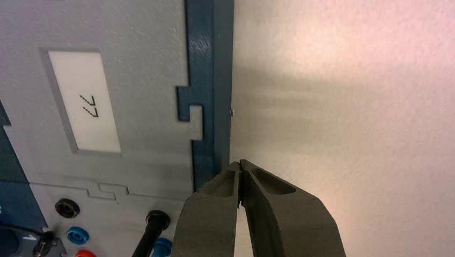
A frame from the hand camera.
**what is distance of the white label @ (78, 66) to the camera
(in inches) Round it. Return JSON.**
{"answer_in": 4}

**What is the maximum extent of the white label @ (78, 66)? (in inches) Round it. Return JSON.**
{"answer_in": 2}

